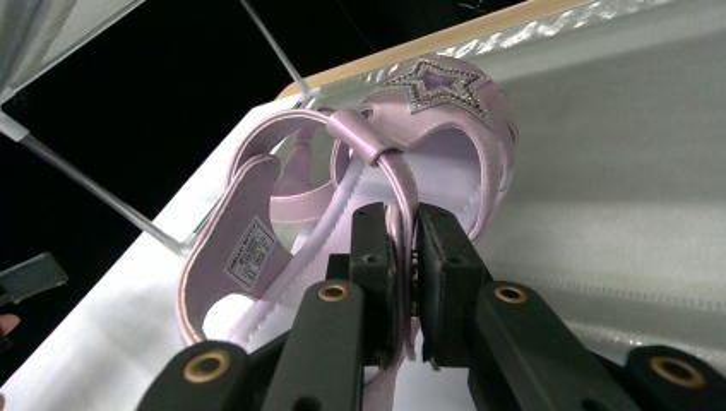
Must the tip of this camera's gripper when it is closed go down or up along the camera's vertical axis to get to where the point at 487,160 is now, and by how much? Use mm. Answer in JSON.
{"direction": "up", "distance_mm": 21}

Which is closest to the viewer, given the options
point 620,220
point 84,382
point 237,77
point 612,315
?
point 612,315

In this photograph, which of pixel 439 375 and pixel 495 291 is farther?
pixel 439 375

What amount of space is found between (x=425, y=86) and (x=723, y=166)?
0.447 feet

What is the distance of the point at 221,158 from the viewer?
20.18 inches

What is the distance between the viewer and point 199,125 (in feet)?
3.568

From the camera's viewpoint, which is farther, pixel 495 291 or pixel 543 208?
pixel 543 208

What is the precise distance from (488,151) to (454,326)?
2.58 inches

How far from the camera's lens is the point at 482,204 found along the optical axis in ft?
0.428

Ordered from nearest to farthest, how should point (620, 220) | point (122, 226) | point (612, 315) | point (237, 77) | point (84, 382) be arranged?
1. point (612, 315)
2. point (620, 220)
3. point (84, 382)
4. point (122, 226)
5. point (237, 77)

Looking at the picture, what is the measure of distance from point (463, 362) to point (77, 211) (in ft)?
3.610

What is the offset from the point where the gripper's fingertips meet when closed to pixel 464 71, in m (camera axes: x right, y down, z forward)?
(0.030, -0.058, 0.030)

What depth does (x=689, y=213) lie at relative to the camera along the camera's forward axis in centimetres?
15.2

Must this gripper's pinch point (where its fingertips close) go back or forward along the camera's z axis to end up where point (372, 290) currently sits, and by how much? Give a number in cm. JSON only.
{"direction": "back", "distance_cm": 3.9}

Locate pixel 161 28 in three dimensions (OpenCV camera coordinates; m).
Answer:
(-0.540, -0.477, 0.995)

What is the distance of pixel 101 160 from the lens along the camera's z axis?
0.923 metres

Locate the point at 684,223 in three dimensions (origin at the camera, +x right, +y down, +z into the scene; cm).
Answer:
(13.1, 0.7, 15.1)

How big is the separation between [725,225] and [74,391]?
46.6 cm

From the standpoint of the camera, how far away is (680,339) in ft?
0.415

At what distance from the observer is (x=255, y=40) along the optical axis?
118.3 cm

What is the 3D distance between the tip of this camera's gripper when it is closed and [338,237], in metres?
0.044

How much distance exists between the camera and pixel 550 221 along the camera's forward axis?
18.4 centimetres

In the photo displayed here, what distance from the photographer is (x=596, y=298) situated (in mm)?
150

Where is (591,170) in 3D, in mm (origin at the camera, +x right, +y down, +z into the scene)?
(118, -18, 190)

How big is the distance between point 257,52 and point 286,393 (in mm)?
1297

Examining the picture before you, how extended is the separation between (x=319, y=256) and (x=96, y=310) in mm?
404

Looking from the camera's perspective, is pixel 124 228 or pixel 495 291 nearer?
pixel 495 291
